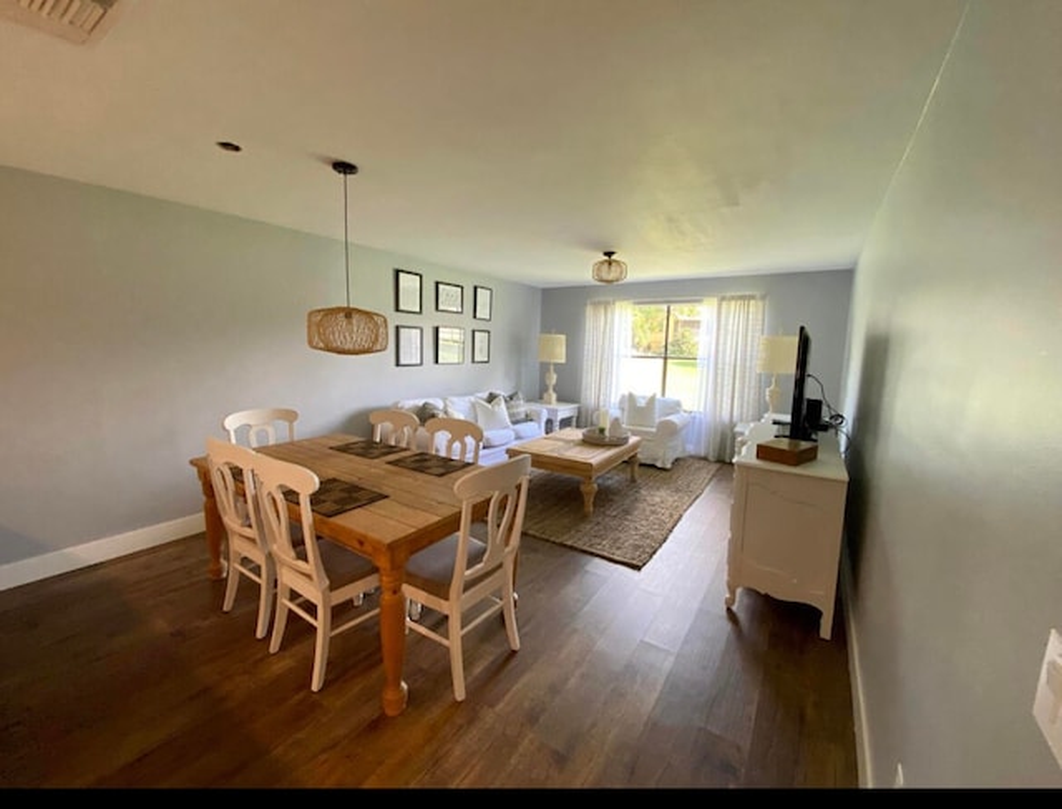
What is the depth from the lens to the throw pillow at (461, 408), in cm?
493.6
